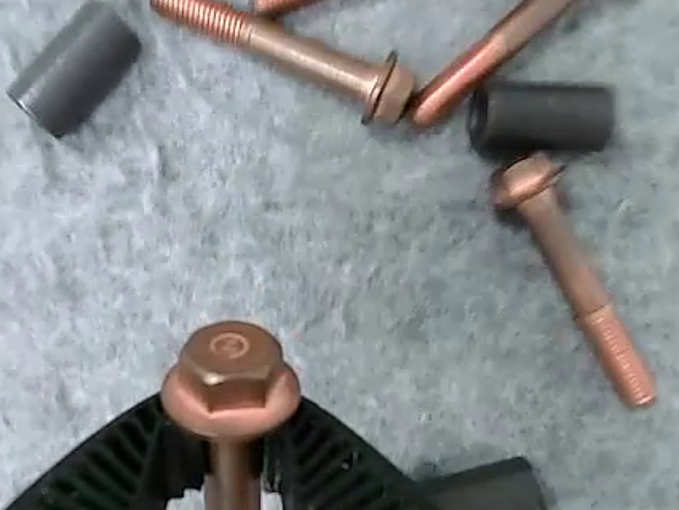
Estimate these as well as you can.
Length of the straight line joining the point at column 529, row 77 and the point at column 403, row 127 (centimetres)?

roughly 4.0 cm

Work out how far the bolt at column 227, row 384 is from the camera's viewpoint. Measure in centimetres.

roughly 10.9 cm

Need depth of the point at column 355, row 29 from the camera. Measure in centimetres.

roughly 22.6 cm

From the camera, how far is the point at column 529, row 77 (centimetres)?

roughly 22.8 cm

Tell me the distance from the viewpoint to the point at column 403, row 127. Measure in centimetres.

roughly 22.3 cm

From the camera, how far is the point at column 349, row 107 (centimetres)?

roughly 22.3 cm

